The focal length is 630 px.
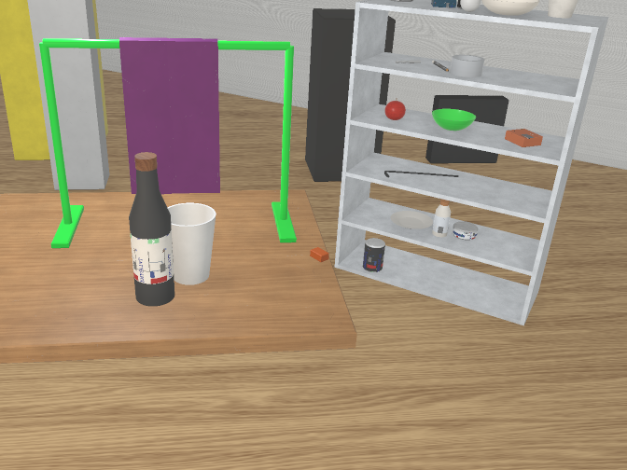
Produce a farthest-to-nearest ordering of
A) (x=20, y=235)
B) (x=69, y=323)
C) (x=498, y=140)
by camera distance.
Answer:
(x=498, y=140) → (x=20, y=235) → (x=69, y=323)

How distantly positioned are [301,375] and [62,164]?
3.273 ft

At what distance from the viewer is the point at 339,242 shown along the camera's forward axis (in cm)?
235.6

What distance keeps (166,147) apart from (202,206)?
0.518ft

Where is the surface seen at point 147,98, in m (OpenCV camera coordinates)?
(-0.281, -0.232, 1.066)

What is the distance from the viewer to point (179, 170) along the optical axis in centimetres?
113.1

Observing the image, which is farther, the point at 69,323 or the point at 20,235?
the point at 20,235

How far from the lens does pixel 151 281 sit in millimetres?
933

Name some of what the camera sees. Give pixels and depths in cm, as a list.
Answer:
- bottle (150,237): 90.0 cm
- cup (191,241): 96.8 cm

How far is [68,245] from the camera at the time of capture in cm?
109.4

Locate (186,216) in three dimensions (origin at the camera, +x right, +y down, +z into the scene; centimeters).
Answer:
(-20.9, -3.0, 103.0)

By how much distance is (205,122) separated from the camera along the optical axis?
43.34 inches

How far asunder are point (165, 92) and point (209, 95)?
0.074m

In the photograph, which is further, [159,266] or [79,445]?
[79,445]

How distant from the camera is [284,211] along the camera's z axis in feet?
3.968

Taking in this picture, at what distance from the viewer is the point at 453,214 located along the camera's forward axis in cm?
290.1

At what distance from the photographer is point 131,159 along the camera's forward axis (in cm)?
110.9

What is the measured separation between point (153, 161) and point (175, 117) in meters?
0.242
